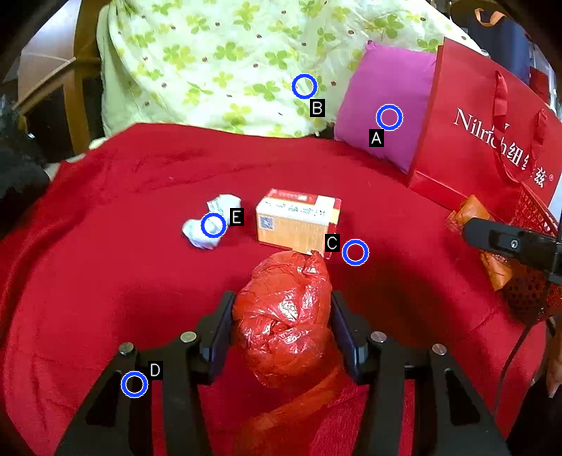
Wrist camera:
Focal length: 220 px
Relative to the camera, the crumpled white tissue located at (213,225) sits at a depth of 8.7 inches.
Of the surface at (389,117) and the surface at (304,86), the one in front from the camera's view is the surface at (389,117).
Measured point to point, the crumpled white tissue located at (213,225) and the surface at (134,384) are 7.4 inches apart.
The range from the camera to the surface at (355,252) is 9.2 inches.
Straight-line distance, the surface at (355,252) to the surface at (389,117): 15.3 inches.
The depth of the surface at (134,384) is 1.9 inches.
